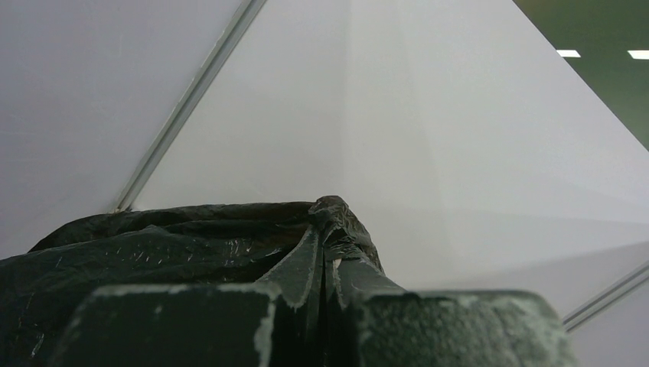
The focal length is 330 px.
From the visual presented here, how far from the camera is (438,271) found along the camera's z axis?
3.003ft

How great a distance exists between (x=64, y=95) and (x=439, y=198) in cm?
75.3

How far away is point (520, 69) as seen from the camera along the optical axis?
2.289ft

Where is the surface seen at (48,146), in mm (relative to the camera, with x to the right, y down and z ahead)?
(-362, -49, 421)

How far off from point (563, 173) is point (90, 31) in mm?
923

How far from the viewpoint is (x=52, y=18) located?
296mm

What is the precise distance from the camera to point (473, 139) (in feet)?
2.513

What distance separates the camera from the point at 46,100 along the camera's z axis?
1.184 feet

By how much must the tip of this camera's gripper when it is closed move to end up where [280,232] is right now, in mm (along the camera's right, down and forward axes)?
(-22, 5, 13)

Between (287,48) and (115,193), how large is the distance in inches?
20.98

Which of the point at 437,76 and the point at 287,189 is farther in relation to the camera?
the point at 287,189

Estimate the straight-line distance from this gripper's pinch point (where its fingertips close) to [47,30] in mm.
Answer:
340

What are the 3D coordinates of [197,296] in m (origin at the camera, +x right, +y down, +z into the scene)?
(-0.013, 0.011, 0.033)

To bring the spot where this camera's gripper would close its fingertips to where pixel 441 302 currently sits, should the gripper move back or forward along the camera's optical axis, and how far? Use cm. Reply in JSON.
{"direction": "back", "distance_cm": 11.7}

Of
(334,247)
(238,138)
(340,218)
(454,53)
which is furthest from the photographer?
(238,138)

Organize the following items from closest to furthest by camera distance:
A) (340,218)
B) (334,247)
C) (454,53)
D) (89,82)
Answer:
1. (334,247)
2. (340,218)
3. (89,82)
4. (454,53)

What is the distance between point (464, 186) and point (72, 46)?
78.0cm

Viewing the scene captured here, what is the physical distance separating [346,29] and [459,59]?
25.1cm

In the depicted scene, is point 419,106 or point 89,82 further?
point 419,106

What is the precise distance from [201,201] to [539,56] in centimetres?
85.3

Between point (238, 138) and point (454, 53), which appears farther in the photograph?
point (238, 138)

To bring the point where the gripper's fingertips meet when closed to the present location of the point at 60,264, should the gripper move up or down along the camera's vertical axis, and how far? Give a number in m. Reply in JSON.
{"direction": "down", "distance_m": 0.023}

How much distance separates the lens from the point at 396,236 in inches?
34.67

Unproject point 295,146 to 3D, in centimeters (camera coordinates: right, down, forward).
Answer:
(-8.4, -9.3, 80.4)

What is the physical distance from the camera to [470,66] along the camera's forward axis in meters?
0.707

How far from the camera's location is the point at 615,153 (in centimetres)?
74.4

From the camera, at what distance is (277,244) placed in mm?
161
